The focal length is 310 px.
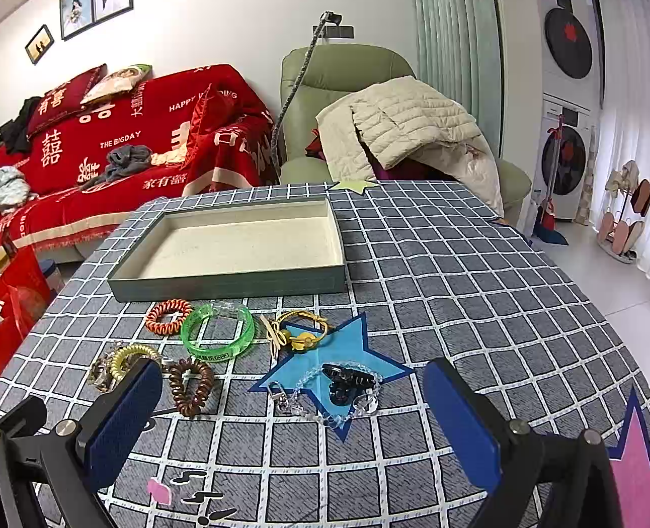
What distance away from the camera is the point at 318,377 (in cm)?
24.5

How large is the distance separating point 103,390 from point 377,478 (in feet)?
0.801

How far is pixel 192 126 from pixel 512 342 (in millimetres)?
1374

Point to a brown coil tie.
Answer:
[191, 385]

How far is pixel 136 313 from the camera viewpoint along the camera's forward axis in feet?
1.026

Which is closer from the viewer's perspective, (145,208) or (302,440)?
(302,440)

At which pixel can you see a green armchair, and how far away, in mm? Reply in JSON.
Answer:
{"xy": [323, 74], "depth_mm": 1312}

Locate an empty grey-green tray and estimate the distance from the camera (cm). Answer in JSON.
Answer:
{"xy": [229, 284], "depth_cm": 32.3}

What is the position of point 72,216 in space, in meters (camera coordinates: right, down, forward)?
(-1.196, -0.243, 1.105)

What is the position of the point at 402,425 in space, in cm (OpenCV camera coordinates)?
(6.1, 11.9, 20.4)

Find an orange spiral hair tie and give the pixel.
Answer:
(169, 316)

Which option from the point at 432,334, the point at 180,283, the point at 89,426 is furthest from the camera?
the point at 180,283

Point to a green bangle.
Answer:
(217,335)

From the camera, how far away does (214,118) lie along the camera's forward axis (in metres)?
1.198

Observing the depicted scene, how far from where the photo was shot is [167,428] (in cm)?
19.5

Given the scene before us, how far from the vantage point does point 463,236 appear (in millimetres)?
450

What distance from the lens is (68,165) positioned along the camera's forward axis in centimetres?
144.2

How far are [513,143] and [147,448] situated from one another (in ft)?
5.522

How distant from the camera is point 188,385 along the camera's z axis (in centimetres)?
23.2

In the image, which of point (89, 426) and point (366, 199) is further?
point (366, 199)

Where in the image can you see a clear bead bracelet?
(330,410)

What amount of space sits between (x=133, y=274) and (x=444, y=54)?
1739mm

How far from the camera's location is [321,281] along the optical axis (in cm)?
33.1
